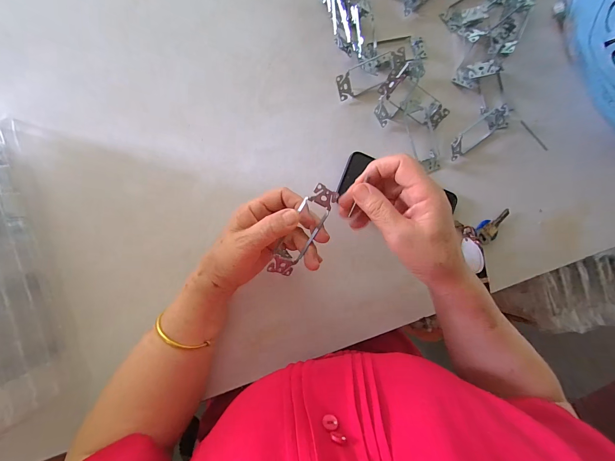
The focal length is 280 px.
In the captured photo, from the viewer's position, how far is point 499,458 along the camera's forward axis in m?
0.199

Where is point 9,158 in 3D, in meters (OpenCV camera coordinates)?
(-0.363, -0.087, 0.346)

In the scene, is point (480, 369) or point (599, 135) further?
point (599, 135)

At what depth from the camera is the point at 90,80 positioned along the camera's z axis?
1.226 ft

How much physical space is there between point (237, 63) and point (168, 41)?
0.310 ft

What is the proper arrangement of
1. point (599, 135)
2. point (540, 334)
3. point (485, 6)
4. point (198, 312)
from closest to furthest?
1. point (198, 312)
2. point (485, 6)
3. point (599, 135)
4. point (540, 334)

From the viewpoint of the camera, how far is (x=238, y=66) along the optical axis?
395mm

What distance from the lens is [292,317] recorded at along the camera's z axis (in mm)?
380

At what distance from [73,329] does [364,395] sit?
35.0 centimetres

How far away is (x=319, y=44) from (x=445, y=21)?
0.203m

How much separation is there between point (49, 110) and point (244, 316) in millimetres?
366

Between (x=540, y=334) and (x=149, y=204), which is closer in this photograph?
(x=149, y=204)

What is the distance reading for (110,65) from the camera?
1.236ft

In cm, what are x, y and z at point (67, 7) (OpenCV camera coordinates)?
(-31.8, -29.6, 37.6)

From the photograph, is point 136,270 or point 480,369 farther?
point 136,270

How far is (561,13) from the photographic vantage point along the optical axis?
1.480ft

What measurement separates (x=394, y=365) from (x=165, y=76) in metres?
0.446

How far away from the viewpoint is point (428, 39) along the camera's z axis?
426 millimetres

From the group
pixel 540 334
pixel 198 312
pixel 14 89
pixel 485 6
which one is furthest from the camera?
pixel 540 334

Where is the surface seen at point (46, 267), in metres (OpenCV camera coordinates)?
(-0.319, 0.046, 0.347)

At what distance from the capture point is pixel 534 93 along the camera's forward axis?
45.4 centimetres

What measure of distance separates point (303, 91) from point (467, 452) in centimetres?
42.4

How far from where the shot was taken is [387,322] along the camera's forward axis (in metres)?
0.387
